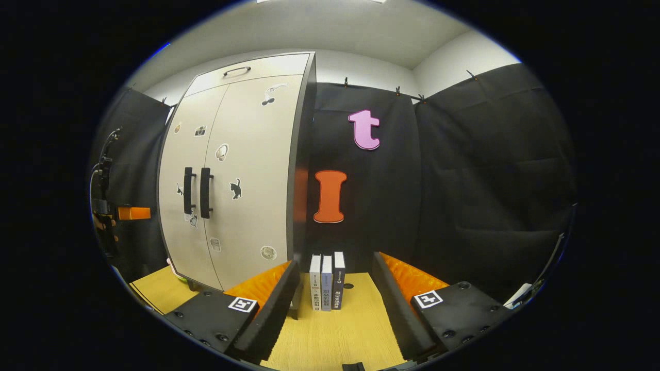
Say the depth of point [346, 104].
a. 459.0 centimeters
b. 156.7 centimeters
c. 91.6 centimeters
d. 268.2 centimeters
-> c
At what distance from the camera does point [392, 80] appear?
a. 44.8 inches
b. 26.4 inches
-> a
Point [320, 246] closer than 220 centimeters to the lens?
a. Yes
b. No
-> a
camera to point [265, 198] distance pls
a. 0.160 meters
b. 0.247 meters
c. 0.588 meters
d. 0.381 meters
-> d
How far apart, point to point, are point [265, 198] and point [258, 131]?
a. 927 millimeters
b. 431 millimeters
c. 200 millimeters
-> c
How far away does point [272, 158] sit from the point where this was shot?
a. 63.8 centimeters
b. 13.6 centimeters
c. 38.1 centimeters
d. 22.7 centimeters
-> c
